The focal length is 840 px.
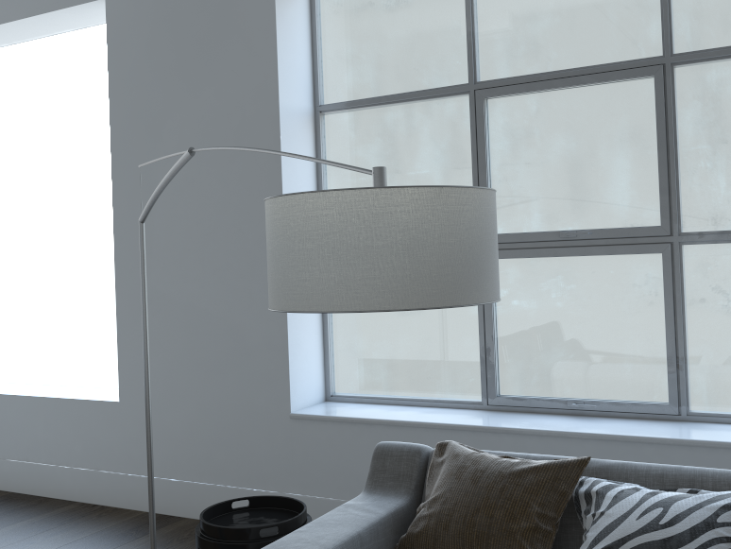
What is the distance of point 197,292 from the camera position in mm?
4463

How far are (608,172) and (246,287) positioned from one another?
1557 cm

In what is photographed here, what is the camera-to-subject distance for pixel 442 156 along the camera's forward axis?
53.1 feet

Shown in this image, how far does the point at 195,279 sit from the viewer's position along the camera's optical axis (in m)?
4.47

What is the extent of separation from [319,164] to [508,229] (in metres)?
13.7

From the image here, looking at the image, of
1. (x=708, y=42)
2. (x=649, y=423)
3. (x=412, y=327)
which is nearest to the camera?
(x=649, y=423)

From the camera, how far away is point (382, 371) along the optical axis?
1539cm

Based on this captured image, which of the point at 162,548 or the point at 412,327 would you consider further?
the point at 412,327

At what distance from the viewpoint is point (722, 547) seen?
7.25 feet

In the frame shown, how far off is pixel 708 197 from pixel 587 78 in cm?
1650

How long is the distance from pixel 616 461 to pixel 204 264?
98.7 inches

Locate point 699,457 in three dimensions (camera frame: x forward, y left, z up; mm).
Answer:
(3256, -1296, -711)

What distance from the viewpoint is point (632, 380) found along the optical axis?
18195 mm

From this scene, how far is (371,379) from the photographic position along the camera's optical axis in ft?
50.9

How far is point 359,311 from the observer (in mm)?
1359

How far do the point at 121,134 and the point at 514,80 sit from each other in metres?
2.22

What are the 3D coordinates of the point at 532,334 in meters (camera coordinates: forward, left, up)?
(17.67, -3.52, -1.27)

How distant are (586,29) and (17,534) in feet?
56.3

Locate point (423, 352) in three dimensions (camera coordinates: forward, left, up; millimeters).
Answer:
(16282, -1126, -1515)

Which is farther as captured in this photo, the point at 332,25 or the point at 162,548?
the point at 332,25

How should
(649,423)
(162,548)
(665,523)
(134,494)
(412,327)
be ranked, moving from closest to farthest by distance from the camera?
(665,523) < (649,423) < (162,548) < (134,494) < (412,327)

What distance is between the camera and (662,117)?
141 inches

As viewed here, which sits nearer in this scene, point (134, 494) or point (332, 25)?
point (134, 494)
